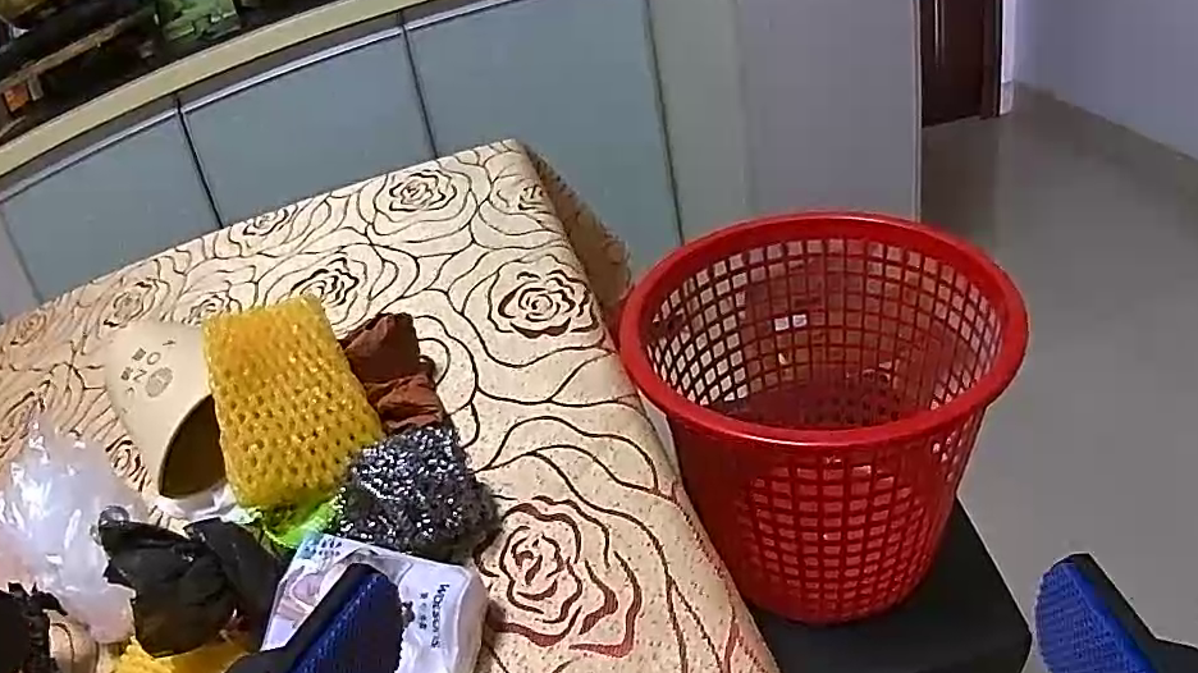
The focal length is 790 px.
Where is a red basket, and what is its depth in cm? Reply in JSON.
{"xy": [822, 358], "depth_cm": 52.4}
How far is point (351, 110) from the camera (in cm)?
104.7
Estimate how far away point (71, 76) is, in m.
0.917
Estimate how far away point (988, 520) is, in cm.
111.3
